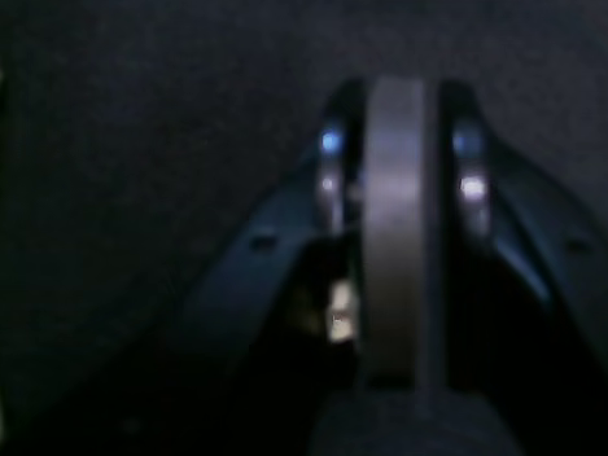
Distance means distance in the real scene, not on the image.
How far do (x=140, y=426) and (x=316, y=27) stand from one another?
0.464 ft

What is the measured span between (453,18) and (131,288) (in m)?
0.106

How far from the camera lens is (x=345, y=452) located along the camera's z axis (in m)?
0.178

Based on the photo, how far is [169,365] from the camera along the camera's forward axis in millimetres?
67

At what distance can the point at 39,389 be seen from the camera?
0.593ft

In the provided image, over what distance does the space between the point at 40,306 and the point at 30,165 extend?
0.034m

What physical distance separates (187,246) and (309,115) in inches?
1.74

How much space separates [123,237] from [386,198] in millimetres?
109

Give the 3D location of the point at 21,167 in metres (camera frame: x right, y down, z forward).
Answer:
(-0.067, -0.015, 0.184)

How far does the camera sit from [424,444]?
178mm

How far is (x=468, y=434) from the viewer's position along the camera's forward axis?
0.178m

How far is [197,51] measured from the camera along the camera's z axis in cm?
18.4

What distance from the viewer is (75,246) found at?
183 mm

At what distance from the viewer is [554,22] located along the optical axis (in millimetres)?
182

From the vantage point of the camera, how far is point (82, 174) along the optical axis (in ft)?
0.601

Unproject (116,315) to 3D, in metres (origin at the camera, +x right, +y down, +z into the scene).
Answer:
(-0.044, 0.021, 0.181)

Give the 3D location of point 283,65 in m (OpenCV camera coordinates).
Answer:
(-0.005, -0.042, 0.184)
